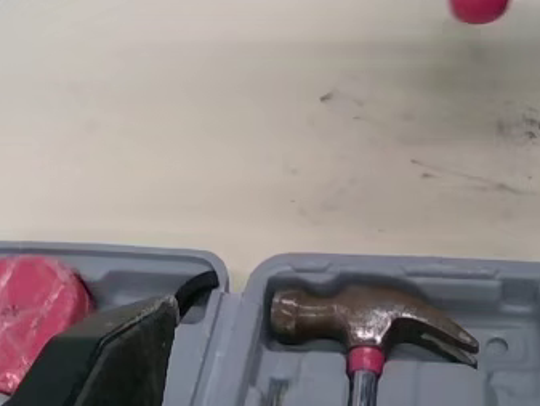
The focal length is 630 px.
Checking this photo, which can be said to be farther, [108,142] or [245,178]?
[108,142]

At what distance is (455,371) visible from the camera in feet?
0.637

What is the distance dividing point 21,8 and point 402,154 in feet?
1.022

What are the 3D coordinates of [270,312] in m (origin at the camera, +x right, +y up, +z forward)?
(0.001, -0.040, 0.229)

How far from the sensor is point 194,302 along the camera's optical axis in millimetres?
236

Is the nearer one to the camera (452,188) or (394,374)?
(394,374)

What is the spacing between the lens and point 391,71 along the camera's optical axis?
353 millimetres

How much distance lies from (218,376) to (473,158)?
0.529 ft

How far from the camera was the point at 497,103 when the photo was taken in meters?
0.318

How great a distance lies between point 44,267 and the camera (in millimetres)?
252

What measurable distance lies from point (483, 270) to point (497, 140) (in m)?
0.105

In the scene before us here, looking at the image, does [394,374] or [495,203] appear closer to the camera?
[394,374]

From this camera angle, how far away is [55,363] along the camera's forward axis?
0.241 ft

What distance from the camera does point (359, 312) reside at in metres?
0.215

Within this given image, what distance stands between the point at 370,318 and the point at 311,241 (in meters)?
0.067

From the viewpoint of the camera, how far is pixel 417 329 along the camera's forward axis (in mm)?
208

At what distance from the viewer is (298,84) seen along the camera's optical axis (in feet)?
1.176

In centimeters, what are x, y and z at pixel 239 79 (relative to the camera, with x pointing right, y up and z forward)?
(-1.6, 6.9, 37.0)

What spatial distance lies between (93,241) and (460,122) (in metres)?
0.184

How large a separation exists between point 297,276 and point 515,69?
0.190 metres

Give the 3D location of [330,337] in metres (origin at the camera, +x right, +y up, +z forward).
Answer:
(0.022, -0.048, 0.220)

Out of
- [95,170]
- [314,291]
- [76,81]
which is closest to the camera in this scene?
[314,291]

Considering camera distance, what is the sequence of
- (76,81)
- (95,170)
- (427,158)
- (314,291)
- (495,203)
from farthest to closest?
1. (76,81)
2. (95,170)
3. (427,158)
4. (495,203)
5. (314,291)
